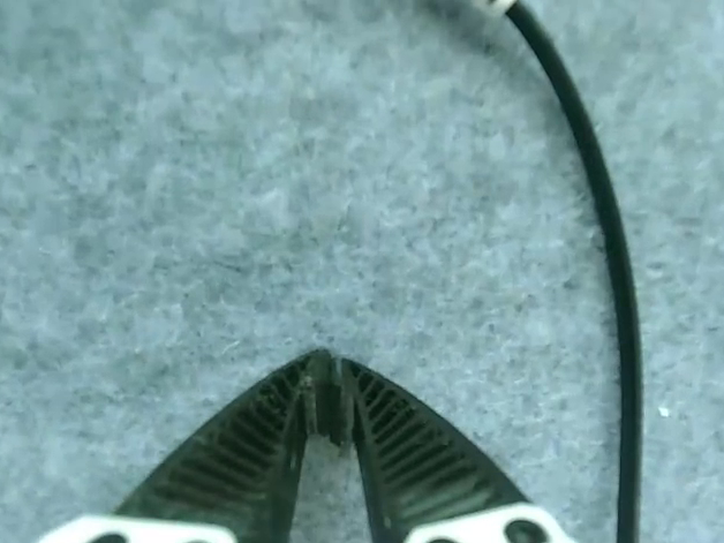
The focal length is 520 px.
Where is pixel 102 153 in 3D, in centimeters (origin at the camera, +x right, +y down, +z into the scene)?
(-5.3, -2.4, 10.8)

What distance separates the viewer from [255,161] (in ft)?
0.358

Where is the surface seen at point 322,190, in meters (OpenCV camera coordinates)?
(-0.008, -0.017, 0.110)

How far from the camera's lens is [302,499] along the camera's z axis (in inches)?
4.77

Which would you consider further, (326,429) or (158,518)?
(326,429)

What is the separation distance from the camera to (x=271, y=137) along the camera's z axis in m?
0.108

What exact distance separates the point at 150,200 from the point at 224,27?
0.038m

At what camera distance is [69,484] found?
0.119 meters

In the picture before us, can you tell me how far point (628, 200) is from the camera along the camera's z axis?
112 millimetres

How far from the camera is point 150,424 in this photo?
0.118 m

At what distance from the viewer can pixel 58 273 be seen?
112mm

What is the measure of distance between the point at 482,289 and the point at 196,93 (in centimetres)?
7.3

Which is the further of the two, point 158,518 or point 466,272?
point 466,272

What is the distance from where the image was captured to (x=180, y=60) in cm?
10.6

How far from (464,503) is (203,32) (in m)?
0.099

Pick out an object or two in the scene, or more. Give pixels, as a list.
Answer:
- black cable (618,257)

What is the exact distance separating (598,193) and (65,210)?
112mm
